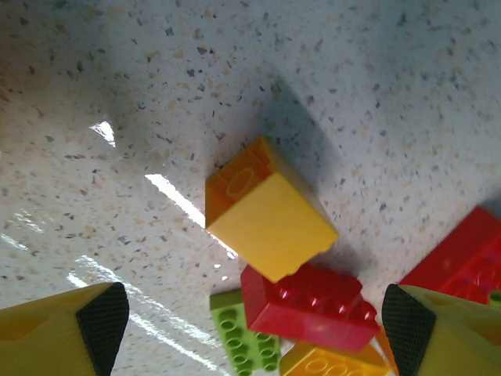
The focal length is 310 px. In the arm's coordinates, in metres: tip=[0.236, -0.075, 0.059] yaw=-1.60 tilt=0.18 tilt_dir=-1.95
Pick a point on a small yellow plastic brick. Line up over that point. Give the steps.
Small yellow plastic brick: pixel (266, 223)
Spot straight below the gripper: (246, 257)
Offset right in the picture ~ 0.008 m
Offset up in the picture ~ 0.013 m
Picture right, in the arm's axes = (cos(yaw), sin(yaw)) = (cos(-1.60), sin(-1.60)) = (-0.029, -1.000)
Picture up, in the arm's axes = (-sin(yaw), cos(yaw)) = (1.000, -0.029)
Move = offset right * picture right + offset up * picture up = 0.008 * (-0.029, -1.000) + 0.013 * (1.000, -0.029) = (0.013, -0.008) m
Target = tip + move = (0.236, -0.075) + (0.013, -0.008) = (0.249, -0.083) m
Distance to move = sqrt(0.013**2 + (-0.008)**2) = 0.015 m
Already lined up (within 0.02 m)? 0.015 < 0.02, so yes
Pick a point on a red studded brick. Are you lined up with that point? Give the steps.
Red studded brick: pixel (309, 306)
Spot straight below the gripper: (246, 257)
Offset right in the picture ~ 0.028 m
Offset up in the picture ~ -0.035 m
Picture right, in the arm's axes = (cos(yaw), sin(yaw)) = (cos(-1.60), sin(-1.60)) = (-0.029, -1.000)
Picture up, in the arm's axes = (-sin(yaw), cos(yaw)) = (1.000, -0.029)
Move = offset right * picture right + offset up * picture up = 0.028 * (-0.029, -1.000) + (-0.035) * (1.000, -0.029) = (-0.036, -0.027) m
Target = tip + move = (0.236, -0.075) + (-0.036, -0.027) = (0.200, -0.102) m
Distance to move = sqrt((-0.036)**2 + (-0.027)**2) = 0.045 m
Lined up (within 0.02 m)? 0.045 >= 0.02, so no
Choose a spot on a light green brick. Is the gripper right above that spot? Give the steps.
Light green brick: pixel (239, 345)
Spot straight below the gripper: (246, 257)
Offset right in the picture ~ -0.003 m
Offset up in the picture ~ -0.081 m
Picture right, in the arm's axes = (cos(yaw), sin(yaw)) = (cos(-1.60), sin(-1.60)) = (-0.029, -1.000)
Picture up, in the arm's axes = (-sin(yaw), cos(yaw)) = (1.000, -0.029)
Move = offset right * picture right + offset up * picture up = -0.003 * (-0.029, -1.000) + (-0.081) * (1.000, -0.029) = (-0.081, 0.005) m
Target = tip + move = (0.236, -0.075) + (-0.081, 0.005) = (0.155, -0.070) m
Distance to move = sqrt((-0.081)**2 + 0.005**2) = 0.081 m
Lined up (within 0.02 m)? 0.081 >= 0.02, so no
